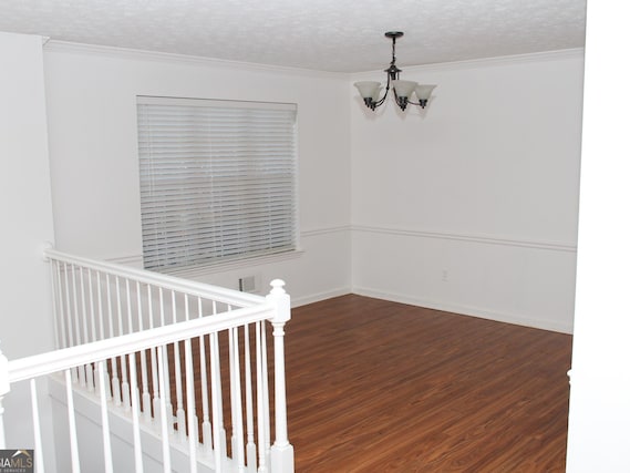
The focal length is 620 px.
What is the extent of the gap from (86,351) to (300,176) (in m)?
4.74

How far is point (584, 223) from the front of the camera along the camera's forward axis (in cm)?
187

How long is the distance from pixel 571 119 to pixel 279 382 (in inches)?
155

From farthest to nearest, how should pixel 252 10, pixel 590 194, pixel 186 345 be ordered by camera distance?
pixel 252 10, pixel 186 345, pixel 590 194

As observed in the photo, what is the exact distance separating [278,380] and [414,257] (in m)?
4.16

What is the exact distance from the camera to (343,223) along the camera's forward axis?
7085mm

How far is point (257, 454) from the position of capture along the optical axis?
125 inches

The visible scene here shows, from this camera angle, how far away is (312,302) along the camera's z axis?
22.2 ft

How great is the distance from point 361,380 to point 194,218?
2.19 metres

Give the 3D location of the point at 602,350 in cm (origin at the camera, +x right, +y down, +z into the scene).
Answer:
(88, 35, 189)

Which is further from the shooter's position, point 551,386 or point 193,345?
point 193,345

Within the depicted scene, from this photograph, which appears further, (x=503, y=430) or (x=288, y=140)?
(x=288, y=140)

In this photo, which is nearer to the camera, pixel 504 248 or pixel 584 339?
pixel 584 339

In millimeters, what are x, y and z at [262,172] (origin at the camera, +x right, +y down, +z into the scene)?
(-518, -640, 6194)

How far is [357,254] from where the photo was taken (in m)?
7.18

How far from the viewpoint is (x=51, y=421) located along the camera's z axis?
438 cm

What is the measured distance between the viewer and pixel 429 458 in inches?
132

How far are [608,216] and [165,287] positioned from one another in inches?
76.9

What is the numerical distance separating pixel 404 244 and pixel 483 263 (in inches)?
36.5

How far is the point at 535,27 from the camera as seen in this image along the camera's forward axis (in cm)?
422

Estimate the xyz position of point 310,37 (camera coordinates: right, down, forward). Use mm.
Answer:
(-32, -1423, 4438)

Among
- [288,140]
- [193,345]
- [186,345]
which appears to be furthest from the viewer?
[288,140]

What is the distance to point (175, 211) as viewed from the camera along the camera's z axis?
5.49 m
